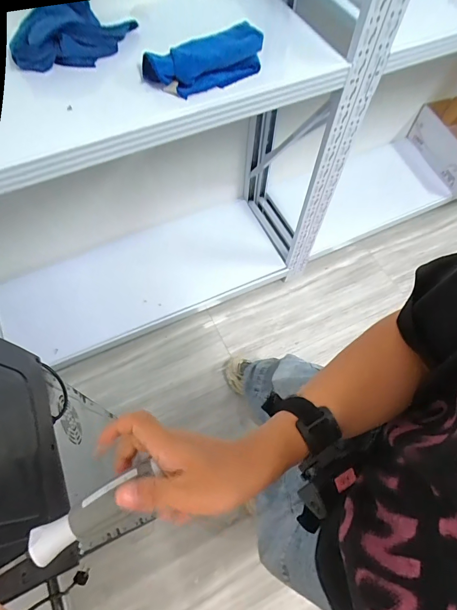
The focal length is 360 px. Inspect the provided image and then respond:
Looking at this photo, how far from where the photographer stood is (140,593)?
1.084m

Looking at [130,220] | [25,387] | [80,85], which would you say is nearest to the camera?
[25,387]

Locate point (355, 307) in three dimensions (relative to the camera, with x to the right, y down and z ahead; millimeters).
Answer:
(537, 9, 1520)

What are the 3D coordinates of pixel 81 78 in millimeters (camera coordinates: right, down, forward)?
(-305, -471, 746)

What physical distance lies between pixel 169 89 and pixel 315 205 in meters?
0.624

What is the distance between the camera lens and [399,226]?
5.404 ft

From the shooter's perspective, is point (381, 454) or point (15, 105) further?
point (15, 105)

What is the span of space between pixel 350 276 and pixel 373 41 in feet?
3.230

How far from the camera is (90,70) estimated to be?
0.740 meters

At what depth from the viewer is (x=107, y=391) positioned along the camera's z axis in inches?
51.23

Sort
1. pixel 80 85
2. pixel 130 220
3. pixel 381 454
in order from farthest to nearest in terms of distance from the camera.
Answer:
pixel 130 220 → pixel 80 85 → pixel 381 454

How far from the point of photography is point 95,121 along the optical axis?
0.796m

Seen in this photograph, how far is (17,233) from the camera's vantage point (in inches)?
49.71

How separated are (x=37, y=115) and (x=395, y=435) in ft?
2.964

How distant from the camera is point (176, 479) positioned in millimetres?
268

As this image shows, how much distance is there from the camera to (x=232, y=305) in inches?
58.70

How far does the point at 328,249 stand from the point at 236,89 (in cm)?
99.0

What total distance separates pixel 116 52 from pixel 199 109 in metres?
0.237

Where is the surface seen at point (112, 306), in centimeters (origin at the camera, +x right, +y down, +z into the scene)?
(-49.0, 0.7, 151.0)

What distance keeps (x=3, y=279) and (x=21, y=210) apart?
28.9 centimetres

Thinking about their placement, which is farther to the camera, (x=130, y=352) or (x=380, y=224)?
(x=380, y=224)

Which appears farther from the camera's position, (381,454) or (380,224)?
(380,224)

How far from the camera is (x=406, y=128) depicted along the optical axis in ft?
5.756
